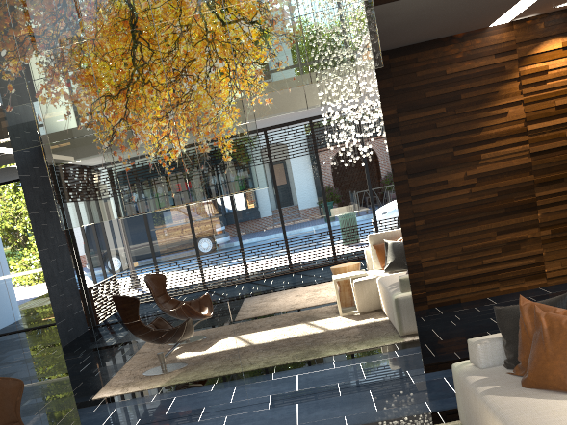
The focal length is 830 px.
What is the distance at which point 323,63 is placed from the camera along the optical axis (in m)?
5.52

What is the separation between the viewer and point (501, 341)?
15.3 ft

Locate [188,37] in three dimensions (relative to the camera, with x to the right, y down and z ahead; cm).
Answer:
(-61, -109, 553)

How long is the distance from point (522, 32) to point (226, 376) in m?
5.08

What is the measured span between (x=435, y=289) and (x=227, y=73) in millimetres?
4704

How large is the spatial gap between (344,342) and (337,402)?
1.79 ft

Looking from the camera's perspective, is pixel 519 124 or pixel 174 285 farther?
pixel 519 124

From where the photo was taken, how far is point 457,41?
932cm

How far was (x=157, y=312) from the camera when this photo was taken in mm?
6511

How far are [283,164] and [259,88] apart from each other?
3.40 ft

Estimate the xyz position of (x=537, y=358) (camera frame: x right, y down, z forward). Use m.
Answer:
(1.24, 0.71, 4.09)

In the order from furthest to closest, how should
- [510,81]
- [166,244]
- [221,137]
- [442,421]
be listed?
1. [510,81]
2. [166,244]
3. [221,137]
4. [442,421]

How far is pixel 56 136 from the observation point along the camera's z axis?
5.56 metres

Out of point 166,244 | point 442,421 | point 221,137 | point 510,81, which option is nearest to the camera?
point 442,421

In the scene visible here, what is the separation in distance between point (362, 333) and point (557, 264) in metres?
3.75

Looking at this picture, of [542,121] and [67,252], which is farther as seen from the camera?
[542,121]

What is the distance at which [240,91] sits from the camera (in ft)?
18.2

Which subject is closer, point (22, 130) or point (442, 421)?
point (442, 421)

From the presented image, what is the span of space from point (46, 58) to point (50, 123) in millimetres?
406

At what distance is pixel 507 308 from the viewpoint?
464cm

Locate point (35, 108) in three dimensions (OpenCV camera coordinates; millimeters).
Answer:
(-1631, -675, 5558)

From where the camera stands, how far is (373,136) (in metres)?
6.45

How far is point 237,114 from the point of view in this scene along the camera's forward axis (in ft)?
18.2
